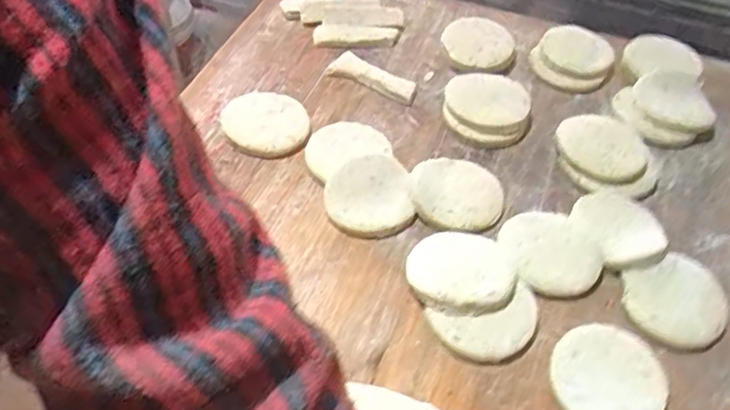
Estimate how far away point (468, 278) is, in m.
0.42
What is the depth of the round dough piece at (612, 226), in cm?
46.3
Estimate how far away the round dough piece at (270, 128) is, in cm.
53.8
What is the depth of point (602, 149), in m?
0.51
